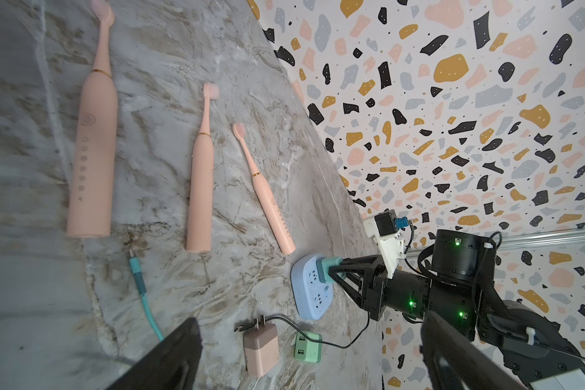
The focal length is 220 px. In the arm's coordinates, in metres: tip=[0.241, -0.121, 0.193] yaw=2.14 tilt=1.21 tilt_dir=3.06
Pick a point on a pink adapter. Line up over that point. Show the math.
Pink adapter: pixel (260, 351)
Where the gripper would land: (123, 311)
Offset right in the picture ≈ 0.145 m
Offset up in the picture ≈ -0.048 m
Picture right, in the arm's axes = (cos(yaw), sin(yaw)) = (cos(2.14), sin(2.14)) = (-0.539, 0.842)
Picture up, in the arm's axes = (-sin(yaw), cos(yaw)) = (-0.842, -0.539)
Move = offset right × picture right + offset up × picture up = 0.145 × (-0.539, 0.842) + (-0.048) × (-0.842, -0.539) = (-0.038, 0.148) m
Goal = tip + move = (0.241, -0.121) + (-0.038, 0.148) = (0.203, 0.027) m
Length of the move = √((-0.038)² + 0.148²) = 0.153 m
Lined up before moving (within 0.02 m)? 0.153 ≥ 0.02, so no
